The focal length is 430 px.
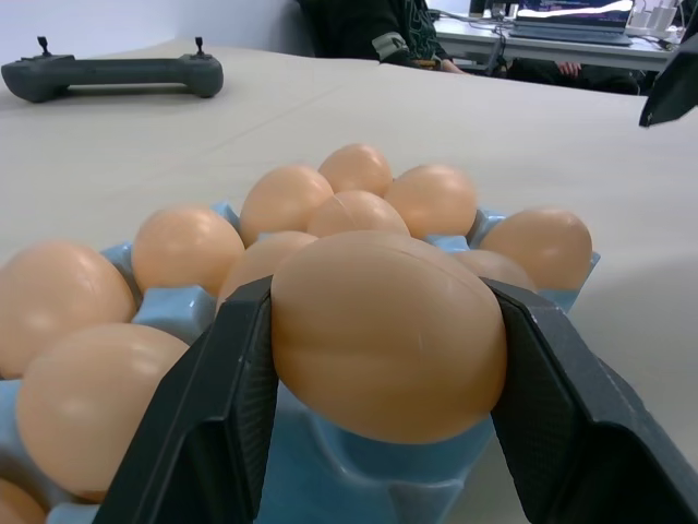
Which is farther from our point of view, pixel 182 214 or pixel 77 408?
pixel 182 214

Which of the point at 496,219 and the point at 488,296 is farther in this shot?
the point at 496,219

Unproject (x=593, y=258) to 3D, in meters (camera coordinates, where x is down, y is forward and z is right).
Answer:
(-0.003, 0.172, 0.101)

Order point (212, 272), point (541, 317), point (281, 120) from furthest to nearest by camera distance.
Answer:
point (281, 120), point (212, 272), point (541, 317)

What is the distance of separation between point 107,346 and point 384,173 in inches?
5.51

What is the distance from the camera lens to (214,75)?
48.2 centimetres

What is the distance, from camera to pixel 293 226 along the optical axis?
0.168m

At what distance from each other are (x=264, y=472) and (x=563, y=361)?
0.173 ft

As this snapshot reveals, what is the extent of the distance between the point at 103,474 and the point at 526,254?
14.0 cm

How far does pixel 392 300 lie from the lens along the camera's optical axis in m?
0.077

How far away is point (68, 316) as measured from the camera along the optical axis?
0.115m

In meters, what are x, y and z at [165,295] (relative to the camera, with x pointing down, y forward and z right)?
(0.010, 0.140, -0.059)

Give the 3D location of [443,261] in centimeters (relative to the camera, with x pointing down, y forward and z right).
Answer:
(-0.1, 8.1, 1.8)

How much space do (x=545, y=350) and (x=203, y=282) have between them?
112mm

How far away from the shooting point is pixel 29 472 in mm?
96

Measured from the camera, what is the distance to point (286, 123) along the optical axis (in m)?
0.439

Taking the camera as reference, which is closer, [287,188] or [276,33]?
[287,188]

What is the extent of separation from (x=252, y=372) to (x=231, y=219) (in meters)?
0.117

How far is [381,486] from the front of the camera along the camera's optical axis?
0.311 ft

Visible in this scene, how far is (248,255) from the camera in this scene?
14.0cm

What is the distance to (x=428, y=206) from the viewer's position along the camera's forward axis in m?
0.174

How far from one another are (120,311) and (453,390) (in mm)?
105

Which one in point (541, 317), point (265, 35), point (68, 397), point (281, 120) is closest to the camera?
point (541, 317)
